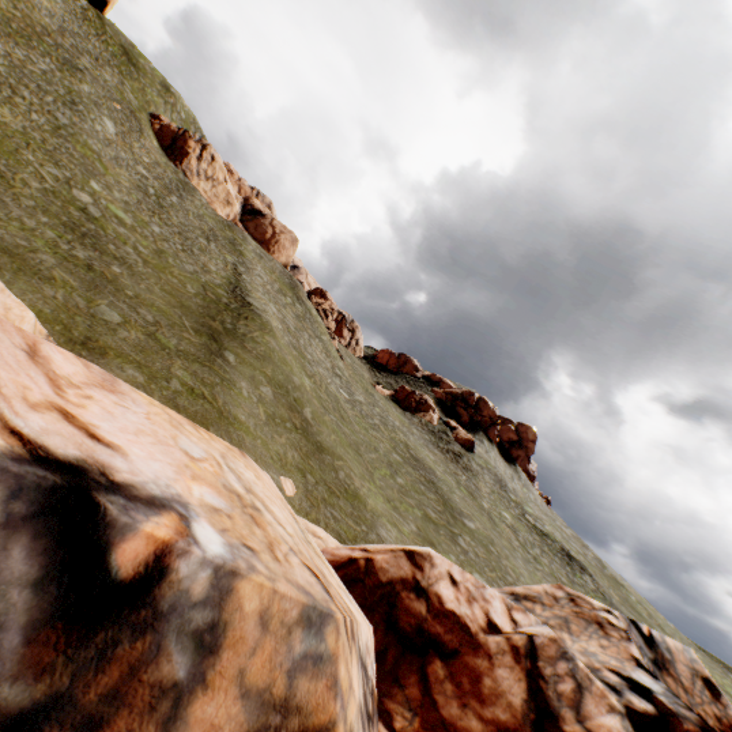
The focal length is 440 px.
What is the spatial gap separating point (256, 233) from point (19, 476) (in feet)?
198

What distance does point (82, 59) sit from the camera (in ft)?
144

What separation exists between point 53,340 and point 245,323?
14.9 m

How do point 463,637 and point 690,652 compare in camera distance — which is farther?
point 690,652

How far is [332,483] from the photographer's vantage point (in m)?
21.5

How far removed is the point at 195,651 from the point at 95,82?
57.5 m

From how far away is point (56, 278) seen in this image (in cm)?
1734

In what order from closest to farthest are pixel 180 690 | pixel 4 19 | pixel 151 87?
pixel 180 690 → pixel 4 19 → pixel 151 87

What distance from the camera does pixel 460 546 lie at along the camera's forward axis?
27611 millimetres

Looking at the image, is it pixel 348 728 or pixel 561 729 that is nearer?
pixel 348 728

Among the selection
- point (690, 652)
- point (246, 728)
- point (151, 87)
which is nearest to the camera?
point (246, 728)

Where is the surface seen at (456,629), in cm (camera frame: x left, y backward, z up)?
(-195, -1001, -575)

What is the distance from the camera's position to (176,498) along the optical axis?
3502 mm

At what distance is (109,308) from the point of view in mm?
18474

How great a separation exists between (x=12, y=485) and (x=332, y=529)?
17.0m

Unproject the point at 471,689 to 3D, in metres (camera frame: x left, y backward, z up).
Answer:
(-2.10, -9.29, -6.50)

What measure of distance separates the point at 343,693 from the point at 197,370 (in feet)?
57.4

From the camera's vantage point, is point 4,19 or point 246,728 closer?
point 246,728

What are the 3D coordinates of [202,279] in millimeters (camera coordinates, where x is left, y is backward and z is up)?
(11999, -30805, 6356)

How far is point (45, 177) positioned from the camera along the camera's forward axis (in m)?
23.7

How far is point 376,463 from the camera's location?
30.4 m

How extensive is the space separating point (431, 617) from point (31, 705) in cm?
908

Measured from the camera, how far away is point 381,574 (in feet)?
32.5
